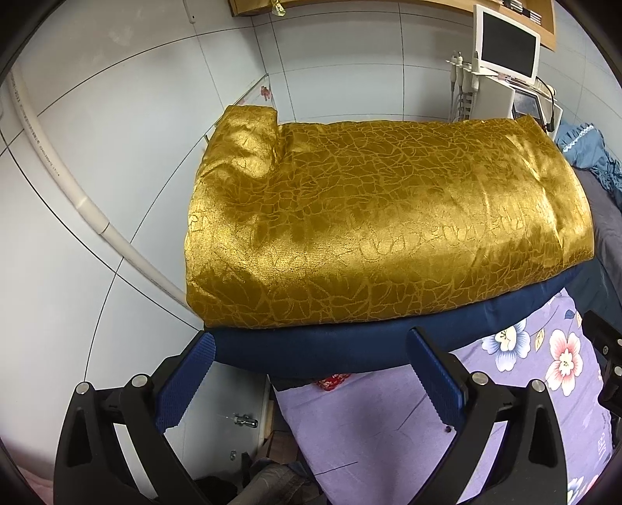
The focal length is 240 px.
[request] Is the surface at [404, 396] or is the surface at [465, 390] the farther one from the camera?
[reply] the surface at [404, 396]
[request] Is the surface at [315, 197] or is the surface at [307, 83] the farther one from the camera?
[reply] the surface at [307, 83]
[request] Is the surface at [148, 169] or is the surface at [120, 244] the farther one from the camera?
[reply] the surface at [148, 169]
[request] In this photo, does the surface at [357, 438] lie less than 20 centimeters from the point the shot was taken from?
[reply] no
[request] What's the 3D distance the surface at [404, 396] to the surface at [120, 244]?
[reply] 57.4 centimeters
